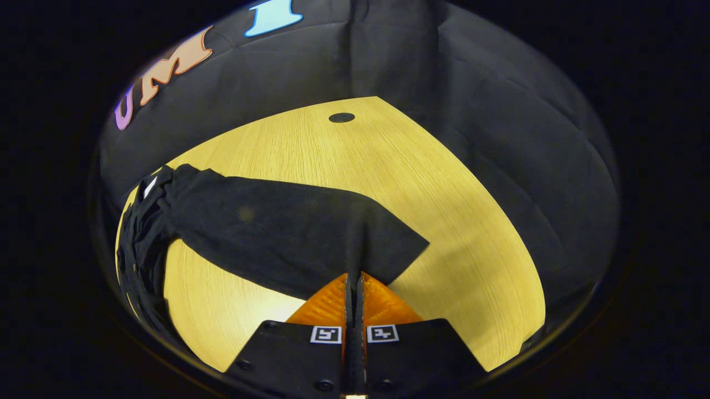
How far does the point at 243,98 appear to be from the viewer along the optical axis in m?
0.326

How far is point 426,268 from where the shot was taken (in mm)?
153

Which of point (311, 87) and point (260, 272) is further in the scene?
point (311, 87)

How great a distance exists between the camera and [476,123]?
37.9 cm

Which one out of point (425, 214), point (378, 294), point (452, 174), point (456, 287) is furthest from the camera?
point (452, 174)

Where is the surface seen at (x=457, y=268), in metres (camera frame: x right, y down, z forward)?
(0.105, 0.057, 0.150)

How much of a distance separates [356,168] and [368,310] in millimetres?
192

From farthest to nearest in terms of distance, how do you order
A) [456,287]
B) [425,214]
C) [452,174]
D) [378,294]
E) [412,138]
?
[412,138]
[452,174]
[425,214]
[456,287]
[378,294]

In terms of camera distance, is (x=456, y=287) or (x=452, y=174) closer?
(x=456, y=287)

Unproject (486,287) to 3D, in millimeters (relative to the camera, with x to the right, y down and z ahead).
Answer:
(137, 82, 133)

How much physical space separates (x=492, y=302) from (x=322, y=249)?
0.189 metres

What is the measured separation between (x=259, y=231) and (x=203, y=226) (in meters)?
0.100

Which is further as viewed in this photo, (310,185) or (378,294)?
(310,185)

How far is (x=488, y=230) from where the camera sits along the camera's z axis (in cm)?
17.0

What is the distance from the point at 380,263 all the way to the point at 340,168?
0.478 feet

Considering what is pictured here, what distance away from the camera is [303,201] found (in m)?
0.202

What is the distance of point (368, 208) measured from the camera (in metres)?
0.191

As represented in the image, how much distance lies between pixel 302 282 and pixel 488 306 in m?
0.189

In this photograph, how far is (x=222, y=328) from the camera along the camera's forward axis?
117mm

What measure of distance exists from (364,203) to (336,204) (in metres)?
0.030

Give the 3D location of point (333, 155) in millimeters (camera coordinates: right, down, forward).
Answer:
(-25, -99, 249)

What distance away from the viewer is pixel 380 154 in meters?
0.247

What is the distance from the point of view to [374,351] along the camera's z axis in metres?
0.052
